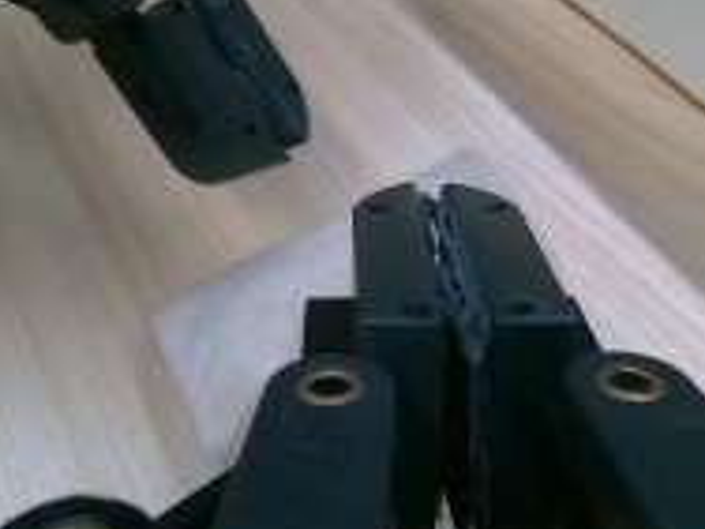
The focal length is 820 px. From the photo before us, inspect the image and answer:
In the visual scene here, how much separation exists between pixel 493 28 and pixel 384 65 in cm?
3.7

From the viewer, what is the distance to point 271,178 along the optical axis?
0.739 ft

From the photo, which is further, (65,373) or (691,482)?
(65,373)

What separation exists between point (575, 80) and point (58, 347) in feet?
0.521

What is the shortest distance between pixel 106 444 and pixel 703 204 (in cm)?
15.7

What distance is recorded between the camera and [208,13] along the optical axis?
162 mm

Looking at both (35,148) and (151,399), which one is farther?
(35,148)

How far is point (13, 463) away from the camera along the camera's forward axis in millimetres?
188

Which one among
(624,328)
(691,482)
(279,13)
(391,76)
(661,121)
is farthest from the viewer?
(279,13)

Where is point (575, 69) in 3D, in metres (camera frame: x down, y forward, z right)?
(-0.058, 0.236, 0.066)

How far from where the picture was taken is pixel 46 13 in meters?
0.142

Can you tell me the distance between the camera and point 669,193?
0.688 feet

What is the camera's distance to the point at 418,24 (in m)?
0.254

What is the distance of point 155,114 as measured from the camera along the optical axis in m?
0.162

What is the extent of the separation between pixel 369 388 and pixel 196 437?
0.133m

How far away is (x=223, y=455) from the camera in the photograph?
0.590 ft

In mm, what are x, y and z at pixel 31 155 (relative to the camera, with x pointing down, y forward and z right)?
(-32, 239, -95)

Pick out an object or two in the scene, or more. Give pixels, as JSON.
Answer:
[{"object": "sock", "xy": [249, 309]}]
